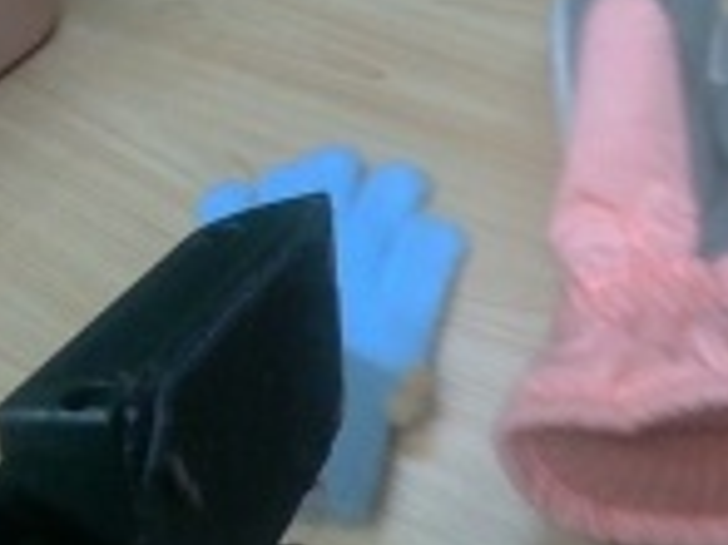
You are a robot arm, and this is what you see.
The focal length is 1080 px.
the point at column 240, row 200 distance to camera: 380 millimetres.
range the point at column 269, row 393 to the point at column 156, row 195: 322 millimetres.
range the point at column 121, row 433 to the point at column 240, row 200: 316 millimetres.
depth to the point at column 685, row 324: 258 millimetres.
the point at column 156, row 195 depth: 396 millimetres.
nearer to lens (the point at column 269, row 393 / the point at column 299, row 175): The point at column 269, row 393.
